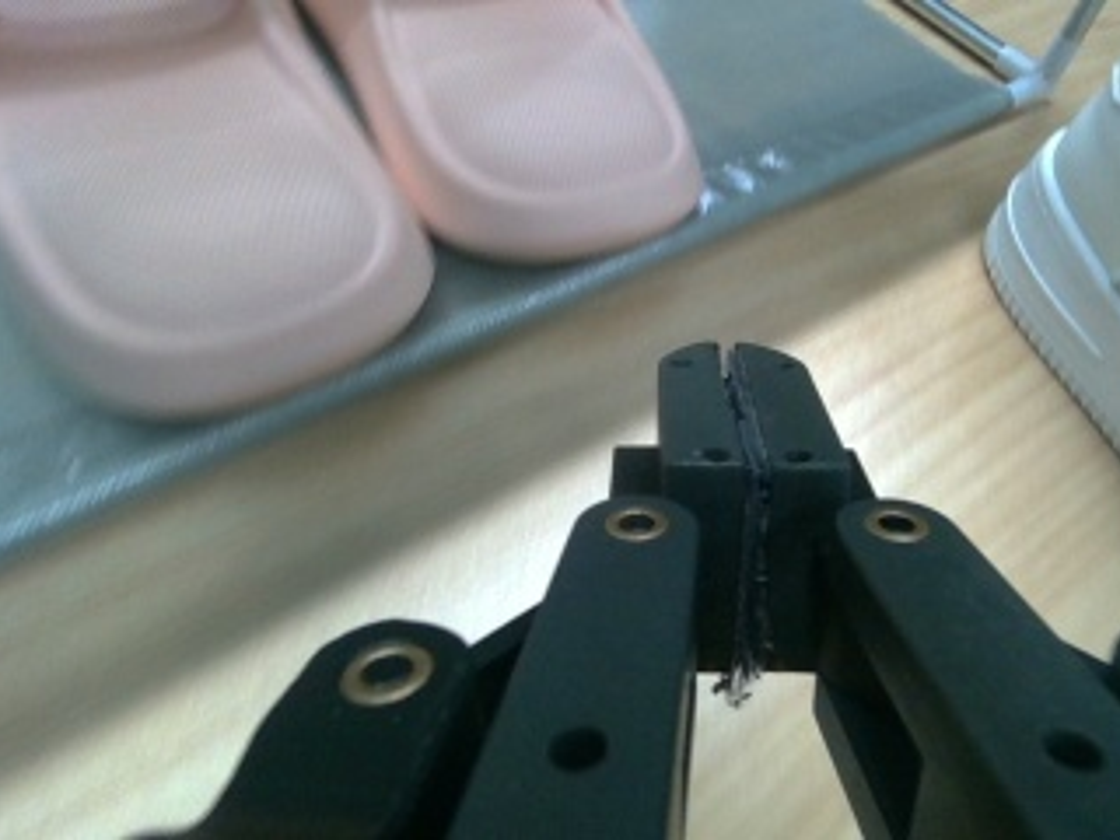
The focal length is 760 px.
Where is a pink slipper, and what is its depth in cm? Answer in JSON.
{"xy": [204, 225], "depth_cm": 17.1}
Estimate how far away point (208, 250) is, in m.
0.168
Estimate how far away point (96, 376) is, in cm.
16.0
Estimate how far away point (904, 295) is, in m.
0.246
